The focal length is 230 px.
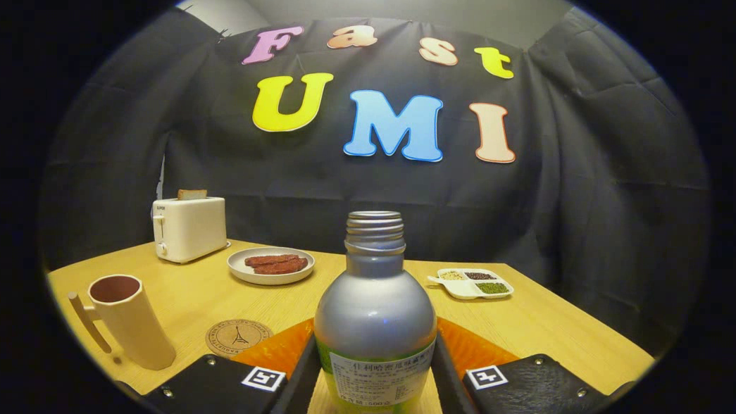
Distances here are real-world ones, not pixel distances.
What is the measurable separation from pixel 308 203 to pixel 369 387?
2.265 ft

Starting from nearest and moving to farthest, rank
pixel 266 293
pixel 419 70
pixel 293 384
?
pixel 293 384 < pixel 266 293 < pixel 419 70

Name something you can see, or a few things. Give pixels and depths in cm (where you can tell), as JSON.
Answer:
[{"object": "plate", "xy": [271, 265], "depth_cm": 40.0}, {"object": "tall beige cup", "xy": [126, 317]}, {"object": "round cork coaster", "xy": [239, 336], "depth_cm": 19.1}, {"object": "silver bottle", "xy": [373, 310], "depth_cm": 8.7}, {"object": "white toaster", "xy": [188, 227], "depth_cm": 40.7}, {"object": "light wooden table", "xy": [555, 327], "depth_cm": 22.0}]

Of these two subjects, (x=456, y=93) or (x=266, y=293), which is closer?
(x=266, y=293)

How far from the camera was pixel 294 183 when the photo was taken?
0.73 meters

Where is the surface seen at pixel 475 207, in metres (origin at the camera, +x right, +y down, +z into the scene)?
(0.356, -0.005, 0.713)

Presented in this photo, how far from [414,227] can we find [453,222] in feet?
0.44

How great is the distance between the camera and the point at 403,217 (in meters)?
0.72

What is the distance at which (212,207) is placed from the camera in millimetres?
497

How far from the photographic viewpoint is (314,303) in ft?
0.99

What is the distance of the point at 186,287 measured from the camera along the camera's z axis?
28.4 centimetres

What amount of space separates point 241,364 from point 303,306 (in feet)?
0.80

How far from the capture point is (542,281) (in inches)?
27.16

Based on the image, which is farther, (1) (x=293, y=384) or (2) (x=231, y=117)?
(2) (x=231, y=117)

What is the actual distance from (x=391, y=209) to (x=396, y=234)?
62.4cm

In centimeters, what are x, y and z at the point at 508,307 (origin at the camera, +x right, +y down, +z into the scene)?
(24.7, 19.7, 31.4)

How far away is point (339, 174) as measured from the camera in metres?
0.73

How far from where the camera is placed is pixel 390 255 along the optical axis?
0.322ft
